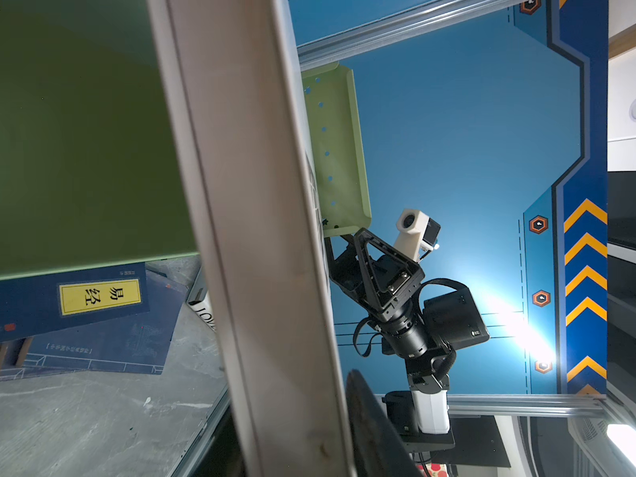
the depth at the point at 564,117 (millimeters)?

678 mm

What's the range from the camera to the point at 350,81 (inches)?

13.0 in

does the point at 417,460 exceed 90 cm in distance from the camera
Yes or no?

No

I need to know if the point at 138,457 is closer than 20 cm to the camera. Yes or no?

No

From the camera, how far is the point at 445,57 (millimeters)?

693 mm

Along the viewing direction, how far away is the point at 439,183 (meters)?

0.757 m

